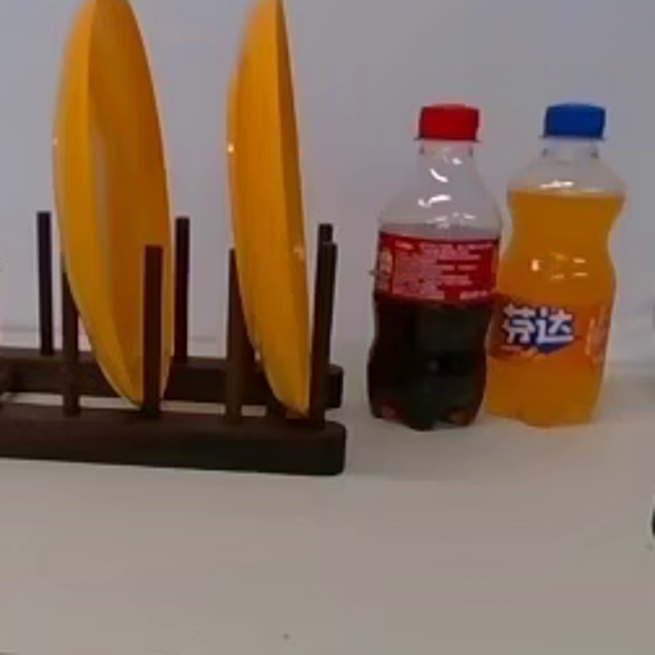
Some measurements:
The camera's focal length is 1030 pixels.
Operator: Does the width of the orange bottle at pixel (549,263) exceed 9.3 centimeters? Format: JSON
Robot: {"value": false}
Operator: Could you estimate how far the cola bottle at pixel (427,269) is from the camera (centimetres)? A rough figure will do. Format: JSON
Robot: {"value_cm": 48}
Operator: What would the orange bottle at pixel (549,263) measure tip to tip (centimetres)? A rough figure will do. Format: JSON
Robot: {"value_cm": 16}
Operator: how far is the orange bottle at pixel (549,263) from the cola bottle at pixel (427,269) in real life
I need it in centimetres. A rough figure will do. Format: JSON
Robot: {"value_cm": 6}
